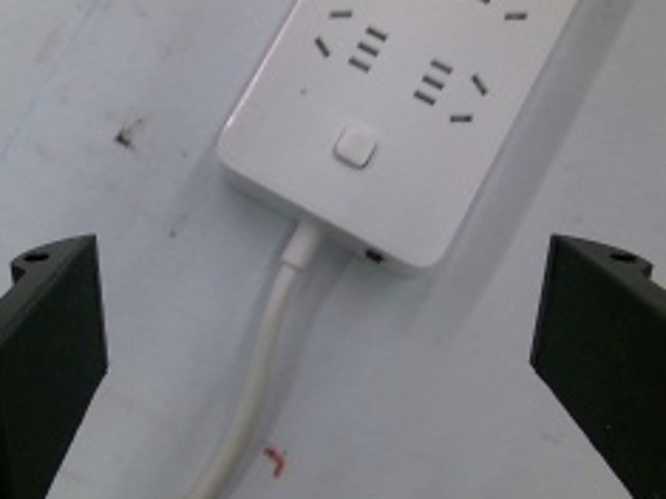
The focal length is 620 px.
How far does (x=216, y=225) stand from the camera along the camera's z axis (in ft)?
0.776

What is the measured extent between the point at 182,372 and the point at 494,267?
0.410 ft

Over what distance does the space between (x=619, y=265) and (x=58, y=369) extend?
0.086 meters

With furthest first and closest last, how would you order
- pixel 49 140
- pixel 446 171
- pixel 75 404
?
1. pixel 49 140
2. pixel 446 171
3. pixel 75 404

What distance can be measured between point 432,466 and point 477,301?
6.3 cm

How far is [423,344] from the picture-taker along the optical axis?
236mm

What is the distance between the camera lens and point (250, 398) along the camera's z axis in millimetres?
222

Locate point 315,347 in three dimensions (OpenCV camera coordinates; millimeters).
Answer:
(-7, 37, 233)

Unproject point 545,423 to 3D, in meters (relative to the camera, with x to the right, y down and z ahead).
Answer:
(0.078, 0.065, 0.235)

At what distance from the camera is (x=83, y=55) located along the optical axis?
24.2 cm

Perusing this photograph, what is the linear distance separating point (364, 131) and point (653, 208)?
0.119m

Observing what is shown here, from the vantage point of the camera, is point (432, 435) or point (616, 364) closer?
point (616, 364)

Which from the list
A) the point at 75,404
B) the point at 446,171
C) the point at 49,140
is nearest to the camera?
the point at 75,404

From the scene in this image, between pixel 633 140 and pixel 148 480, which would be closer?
pixel 148 480

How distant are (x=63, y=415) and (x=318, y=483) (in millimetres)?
155

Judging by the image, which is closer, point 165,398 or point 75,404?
point 75,404

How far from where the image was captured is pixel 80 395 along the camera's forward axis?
0.095m

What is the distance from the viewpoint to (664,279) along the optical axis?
0.245 meters

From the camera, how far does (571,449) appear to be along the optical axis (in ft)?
0.768

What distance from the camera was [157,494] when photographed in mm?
221

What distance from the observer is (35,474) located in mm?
78

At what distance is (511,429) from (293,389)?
82 mm

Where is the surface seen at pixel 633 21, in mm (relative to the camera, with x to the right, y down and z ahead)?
(117, -90, 258)
